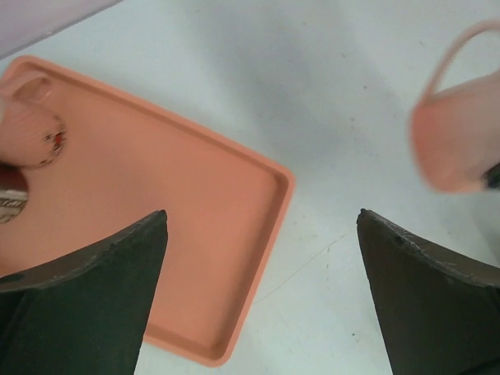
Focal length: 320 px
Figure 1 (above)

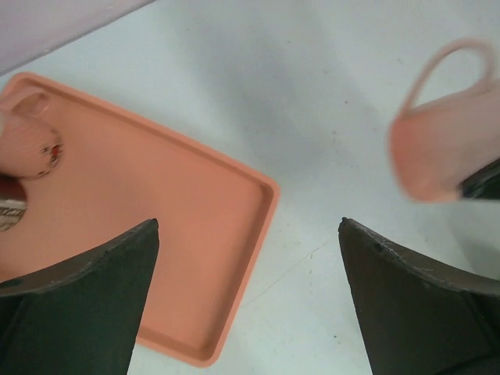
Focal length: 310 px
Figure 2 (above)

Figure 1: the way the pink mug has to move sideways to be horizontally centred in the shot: right.
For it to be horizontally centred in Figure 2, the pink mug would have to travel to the right.
